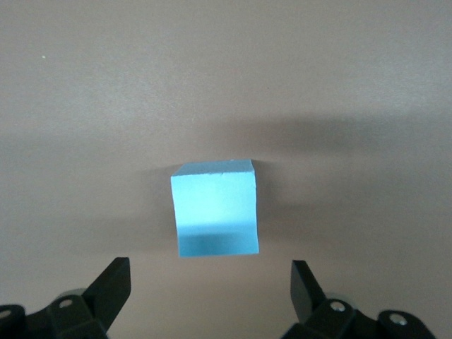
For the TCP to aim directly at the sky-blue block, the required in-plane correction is 0.1 centimetres right and 4.6 centimetres up.
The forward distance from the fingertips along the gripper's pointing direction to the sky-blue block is 2.9 centimetres.
